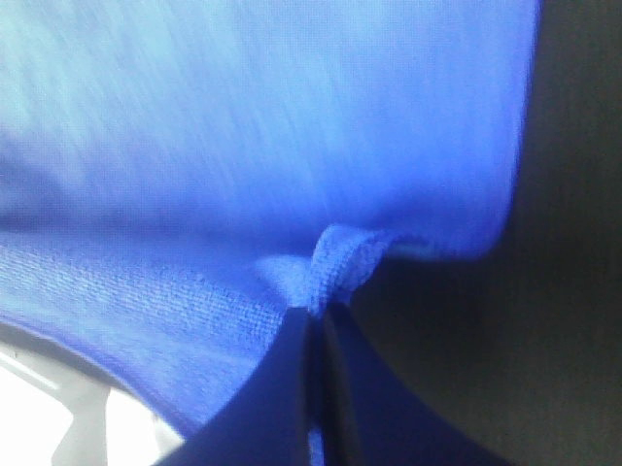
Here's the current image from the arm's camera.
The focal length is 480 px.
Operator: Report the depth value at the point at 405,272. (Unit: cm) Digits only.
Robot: 16
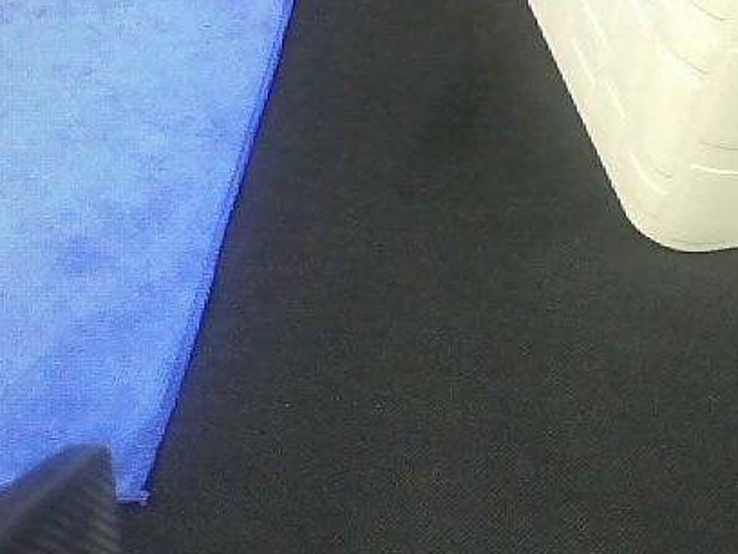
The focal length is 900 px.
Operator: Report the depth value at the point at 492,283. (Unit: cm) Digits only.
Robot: 45
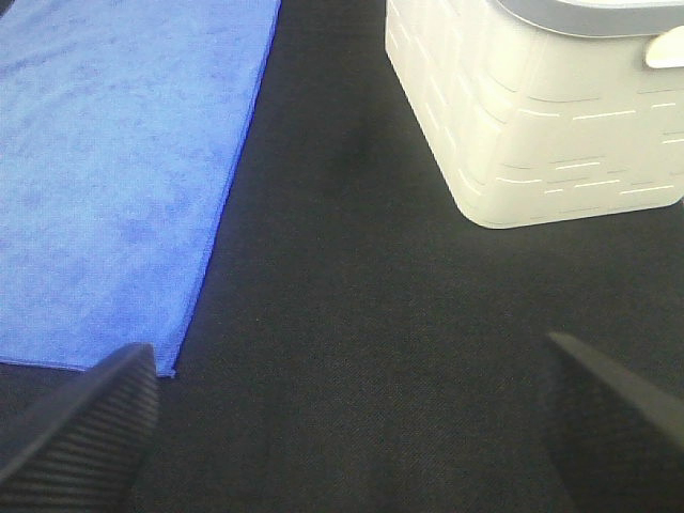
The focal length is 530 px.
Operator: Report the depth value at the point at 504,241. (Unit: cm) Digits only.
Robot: 46
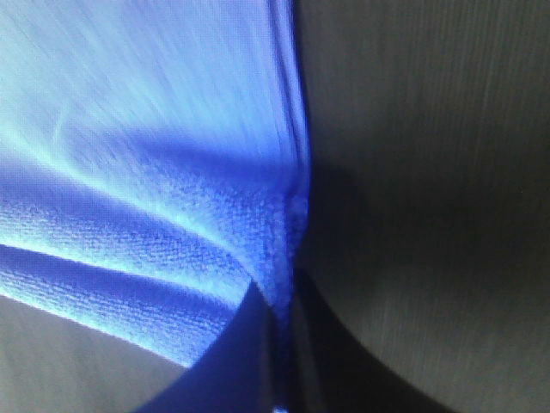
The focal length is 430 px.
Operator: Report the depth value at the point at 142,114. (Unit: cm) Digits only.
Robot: 13
